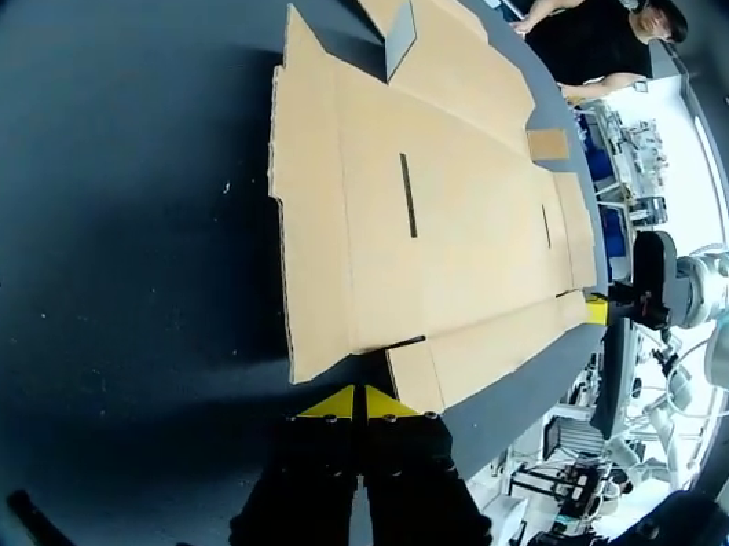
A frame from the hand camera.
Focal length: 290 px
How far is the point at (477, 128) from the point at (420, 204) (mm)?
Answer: I get 106 mm.
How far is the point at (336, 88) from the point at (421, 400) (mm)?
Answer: I get 144 mm.
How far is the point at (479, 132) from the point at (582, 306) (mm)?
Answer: I get 202 mm.
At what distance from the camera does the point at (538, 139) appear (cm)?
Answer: Roughly 24.0 cm.
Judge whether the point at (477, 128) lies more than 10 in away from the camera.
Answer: Nope
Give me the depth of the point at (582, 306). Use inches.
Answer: Looks like 9.3 in.
